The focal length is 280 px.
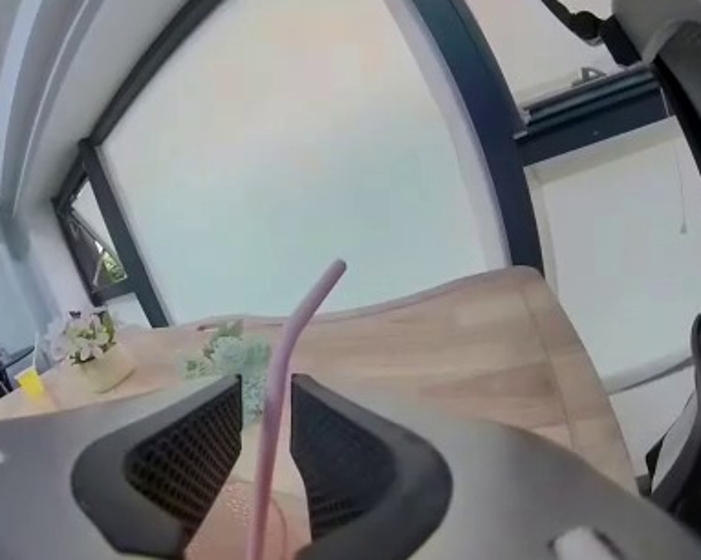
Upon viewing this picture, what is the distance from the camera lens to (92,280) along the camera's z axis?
158.5 centimetres

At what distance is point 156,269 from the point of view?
1.231 meters

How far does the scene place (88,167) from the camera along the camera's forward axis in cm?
99.7

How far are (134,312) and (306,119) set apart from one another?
166.6 cm

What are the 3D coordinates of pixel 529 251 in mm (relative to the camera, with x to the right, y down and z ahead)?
(429, -57, 641)

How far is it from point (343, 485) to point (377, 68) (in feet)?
2.725

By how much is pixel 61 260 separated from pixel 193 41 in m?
1.945

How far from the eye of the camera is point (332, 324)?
482 mm

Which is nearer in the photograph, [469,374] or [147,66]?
[469,374]

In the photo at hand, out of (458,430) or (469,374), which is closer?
(458,430)

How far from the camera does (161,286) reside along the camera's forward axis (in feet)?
4.182

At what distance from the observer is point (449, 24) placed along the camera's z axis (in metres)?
0.473

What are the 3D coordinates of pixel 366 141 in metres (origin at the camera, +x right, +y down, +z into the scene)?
(0.059, -0.377, 0.722)

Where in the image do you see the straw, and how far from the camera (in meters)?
(268, 440), 0.104 meters

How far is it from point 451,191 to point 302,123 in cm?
46.4

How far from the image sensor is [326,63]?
25.46 inches

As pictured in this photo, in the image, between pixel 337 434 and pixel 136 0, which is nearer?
pixel 337 434

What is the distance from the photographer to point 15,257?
1335 millimetres
